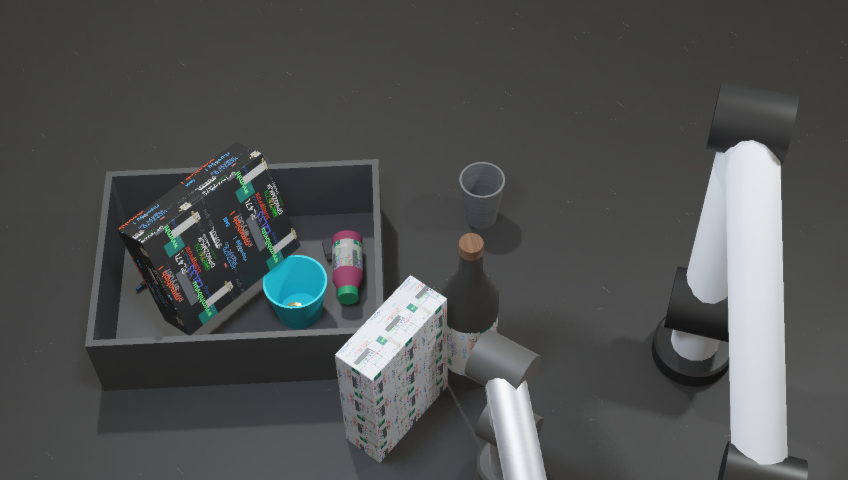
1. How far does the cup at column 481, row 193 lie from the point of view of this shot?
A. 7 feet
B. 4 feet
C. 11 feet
A
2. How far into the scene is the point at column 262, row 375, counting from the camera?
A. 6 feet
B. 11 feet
A
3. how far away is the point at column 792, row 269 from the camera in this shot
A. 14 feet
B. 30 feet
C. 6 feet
C
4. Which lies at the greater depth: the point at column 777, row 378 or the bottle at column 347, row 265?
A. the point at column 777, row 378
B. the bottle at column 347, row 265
B
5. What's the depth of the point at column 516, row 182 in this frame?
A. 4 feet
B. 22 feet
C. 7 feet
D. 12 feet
C
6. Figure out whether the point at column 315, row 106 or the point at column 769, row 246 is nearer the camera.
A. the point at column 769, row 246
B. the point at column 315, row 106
A
